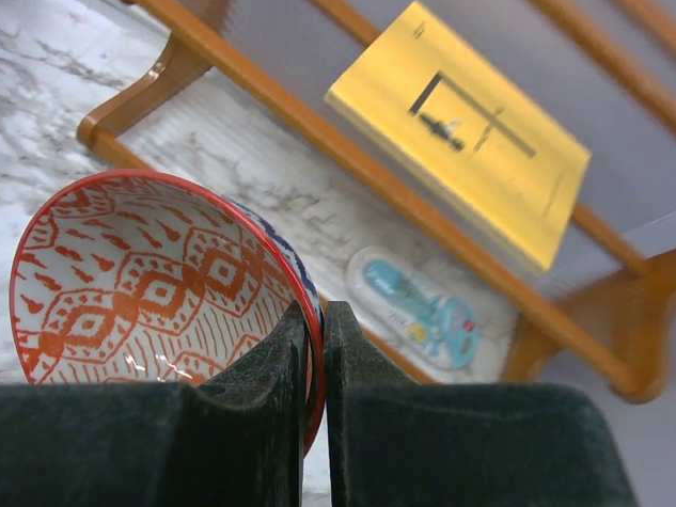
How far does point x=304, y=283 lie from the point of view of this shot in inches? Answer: 5.0 in
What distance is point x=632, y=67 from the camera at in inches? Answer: 8.5 in
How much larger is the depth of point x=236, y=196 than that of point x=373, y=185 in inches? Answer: 5.1 in
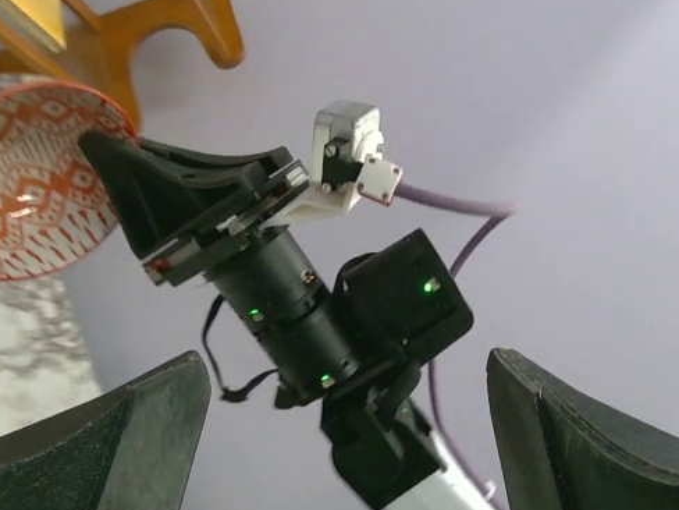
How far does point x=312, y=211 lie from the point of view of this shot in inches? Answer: 11.7 in
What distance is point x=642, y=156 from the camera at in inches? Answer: 25.8 in
